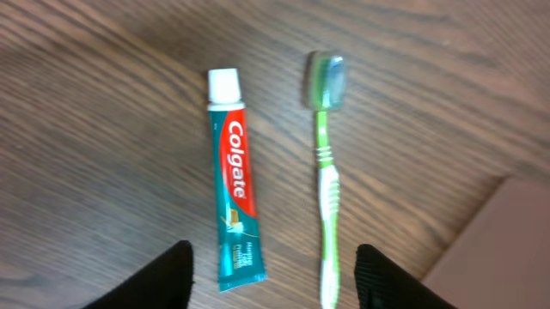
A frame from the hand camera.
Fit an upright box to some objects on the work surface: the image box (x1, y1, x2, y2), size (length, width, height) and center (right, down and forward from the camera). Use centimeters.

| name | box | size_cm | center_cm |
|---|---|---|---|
| Colgate toothpaste tube | [208, 69, 267, 291] | [12.7, 2.6, 3.2] | [-2.5, 1.5, 17.0] |

